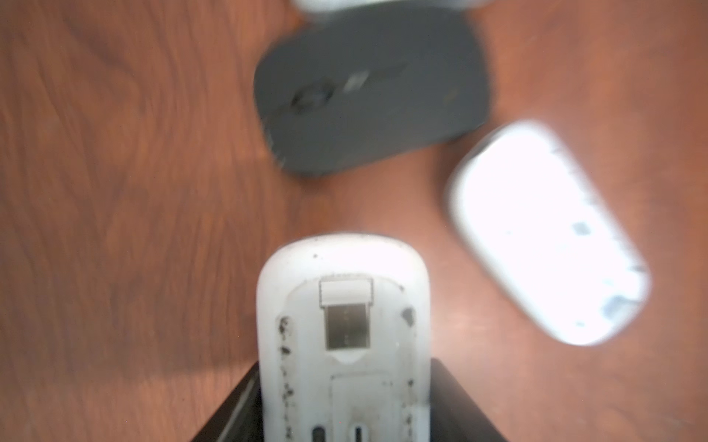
- range to the spot at (293,229): 4.8 inches
- more remote of the spot at (86,126) and the spot at (619,28): The spot at (619,28)
- the spot at (128,166) depth (from camera): 4.4 inches
- the spot at (200,212) observed depth: 4.6 inches
- the spot at (390,206) z distance from camera: 5.0 inches
